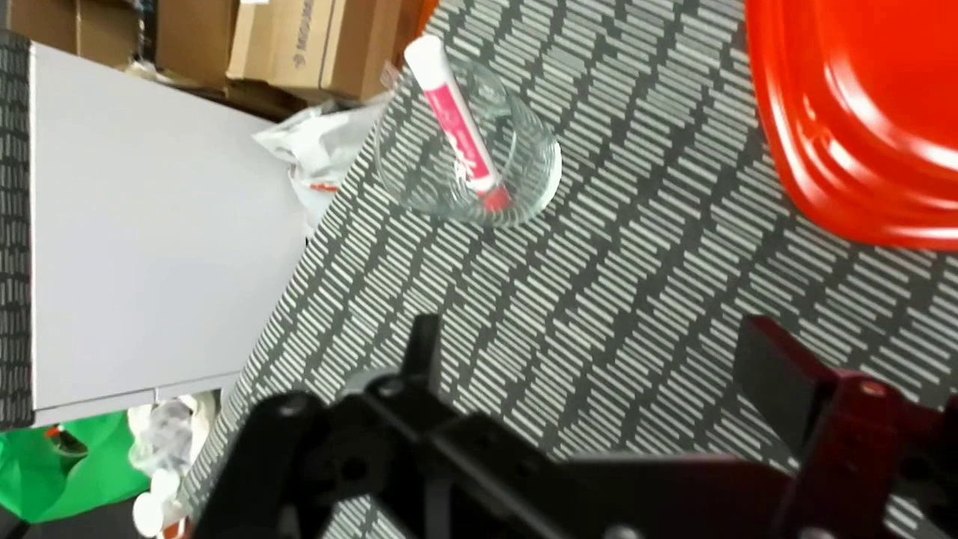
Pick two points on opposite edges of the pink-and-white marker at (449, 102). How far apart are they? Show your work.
Real size ~ 10.4 cm
Endpoints: (418, 38), (503, 209)
Size in the image = sqrt((503 - 418)**2 + (209 - 38)**2) = 191 px
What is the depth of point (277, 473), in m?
0.09
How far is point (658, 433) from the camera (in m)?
0.31
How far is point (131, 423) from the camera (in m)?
1.12
